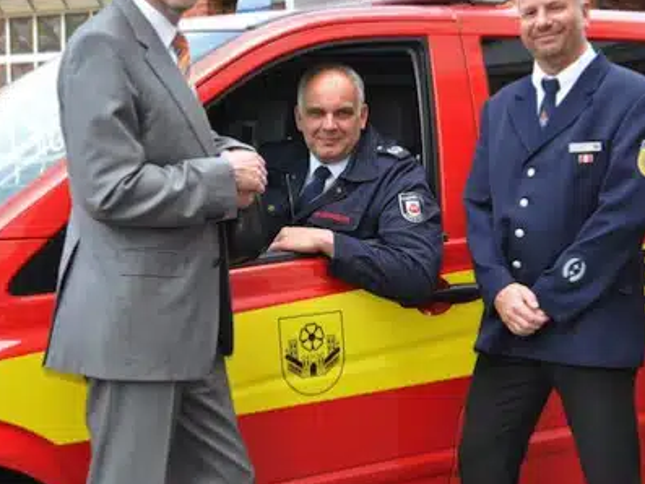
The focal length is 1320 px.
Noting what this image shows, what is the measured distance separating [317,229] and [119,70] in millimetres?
876

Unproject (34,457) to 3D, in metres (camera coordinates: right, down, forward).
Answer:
(-0.64, 0.48, 2.96)

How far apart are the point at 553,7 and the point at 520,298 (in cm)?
70

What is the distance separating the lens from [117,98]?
2672 mm

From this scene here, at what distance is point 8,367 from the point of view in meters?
2.93

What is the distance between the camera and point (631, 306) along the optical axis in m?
3.22

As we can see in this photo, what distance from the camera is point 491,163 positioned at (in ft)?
10.9

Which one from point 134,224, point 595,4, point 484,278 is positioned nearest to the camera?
point 134,224

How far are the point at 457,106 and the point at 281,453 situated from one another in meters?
1.06

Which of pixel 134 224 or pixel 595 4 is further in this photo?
pixel 595 4

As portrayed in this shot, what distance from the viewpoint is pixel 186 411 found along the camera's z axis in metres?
3.01

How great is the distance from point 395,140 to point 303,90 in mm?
324

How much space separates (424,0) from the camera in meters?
3.79

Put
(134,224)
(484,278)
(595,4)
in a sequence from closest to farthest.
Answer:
(134,224), (484,278), (595,4)

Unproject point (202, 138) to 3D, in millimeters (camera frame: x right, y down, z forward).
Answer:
(-258, -222, 2853)

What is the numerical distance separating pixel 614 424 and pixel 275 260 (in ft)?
3.04

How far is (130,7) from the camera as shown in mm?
2792

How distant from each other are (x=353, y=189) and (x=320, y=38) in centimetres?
40

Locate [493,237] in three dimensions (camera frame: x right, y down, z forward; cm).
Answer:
(43, -1, 329)

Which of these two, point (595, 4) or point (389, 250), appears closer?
point (389, 250)

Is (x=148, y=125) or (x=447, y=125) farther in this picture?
(x=447, y=125)

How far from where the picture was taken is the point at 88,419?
2887 mm

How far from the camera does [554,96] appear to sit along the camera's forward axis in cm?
326
